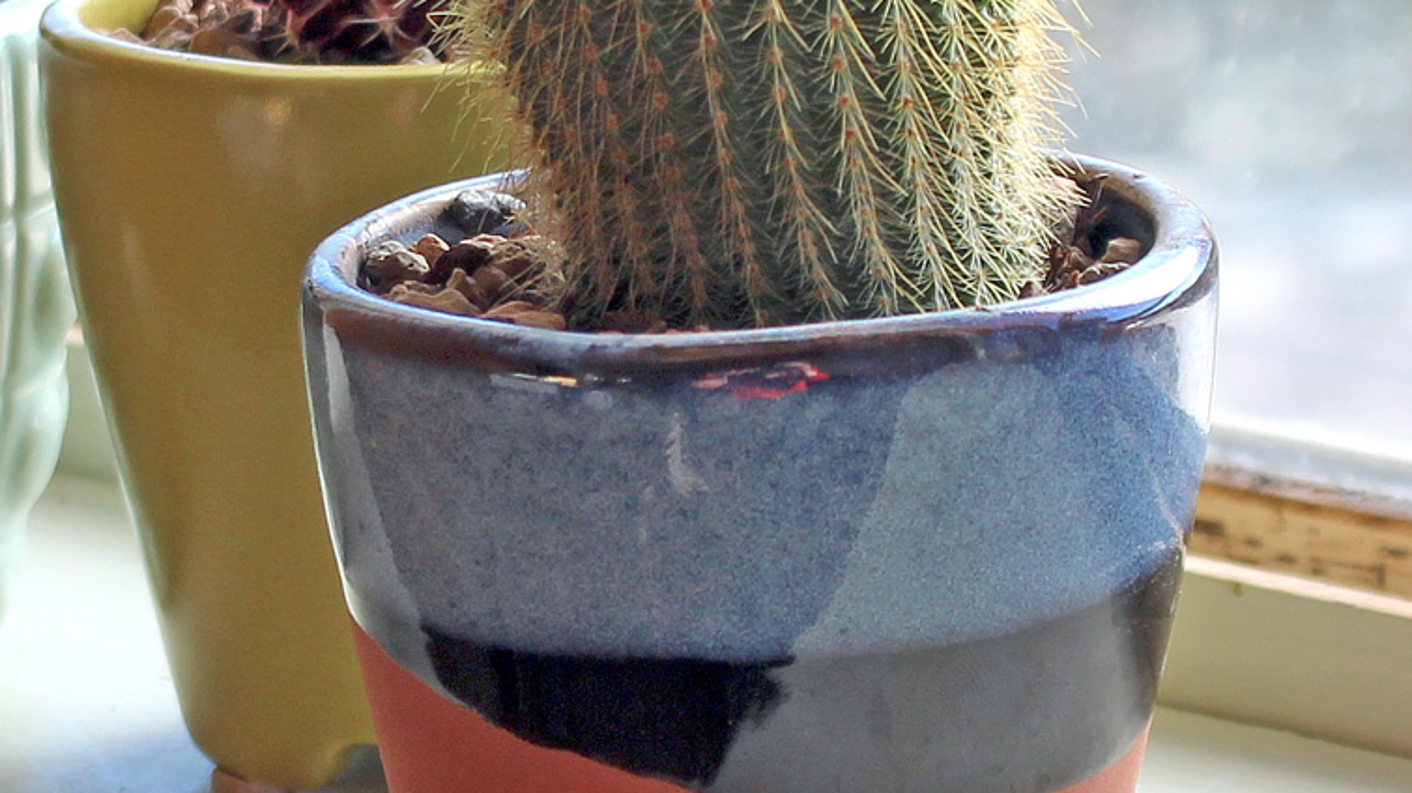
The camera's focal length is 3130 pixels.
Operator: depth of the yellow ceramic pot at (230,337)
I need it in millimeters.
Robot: 364
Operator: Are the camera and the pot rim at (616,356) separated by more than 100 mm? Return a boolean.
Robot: true
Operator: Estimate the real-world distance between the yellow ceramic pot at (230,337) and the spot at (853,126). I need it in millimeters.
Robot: 95
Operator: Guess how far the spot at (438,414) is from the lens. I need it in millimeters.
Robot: 292
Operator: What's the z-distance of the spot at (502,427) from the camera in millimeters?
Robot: 288
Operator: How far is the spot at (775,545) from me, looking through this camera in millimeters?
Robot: 284
